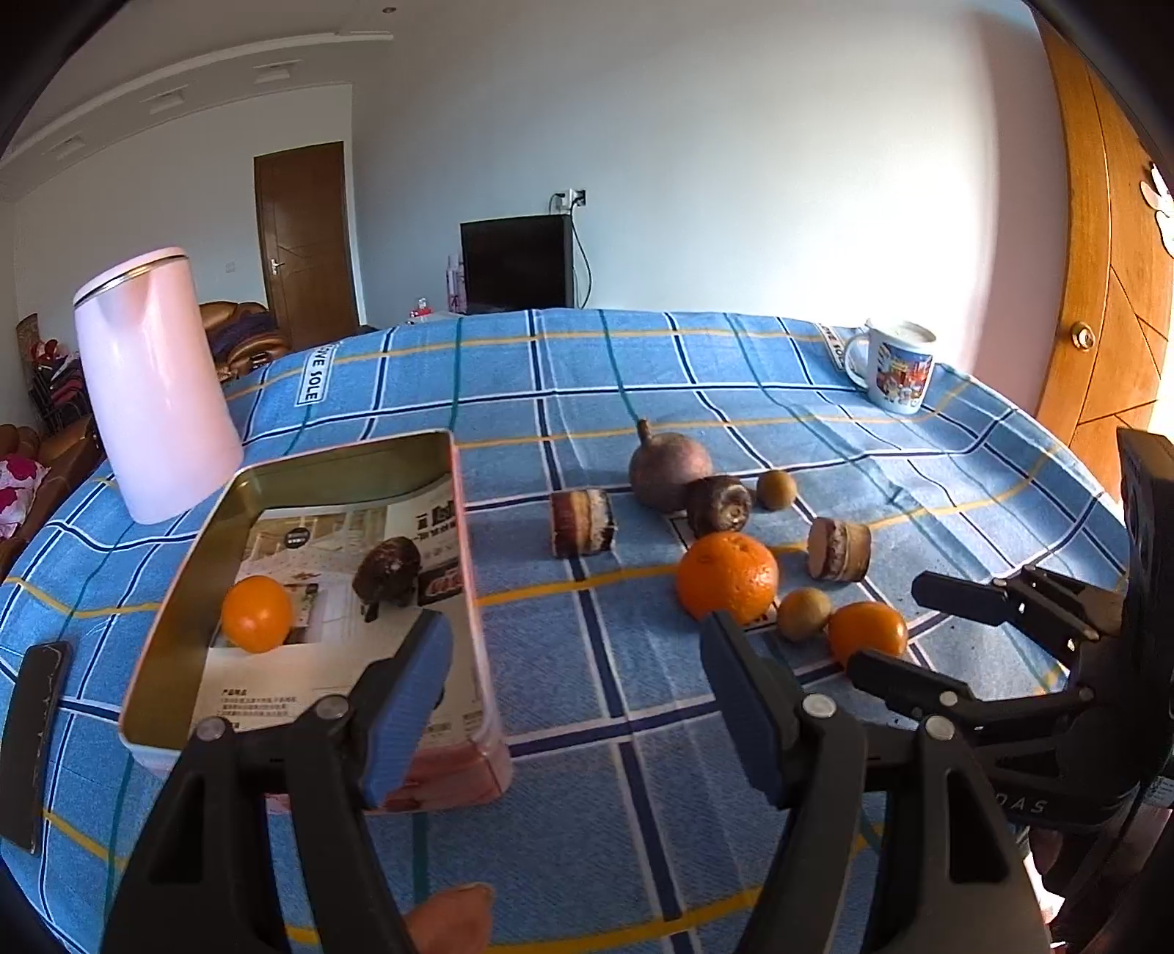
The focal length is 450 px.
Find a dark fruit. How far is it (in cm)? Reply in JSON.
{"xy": [719, 505], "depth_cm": 22.9}
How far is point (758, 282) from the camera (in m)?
1.175
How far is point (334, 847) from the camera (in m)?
0.041
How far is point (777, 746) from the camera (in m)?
0.065
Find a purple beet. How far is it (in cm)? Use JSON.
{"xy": [666, 461], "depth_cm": 24.5}
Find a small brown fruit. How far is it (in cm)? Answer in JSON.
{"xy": [805, 610], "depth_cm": 17.6}
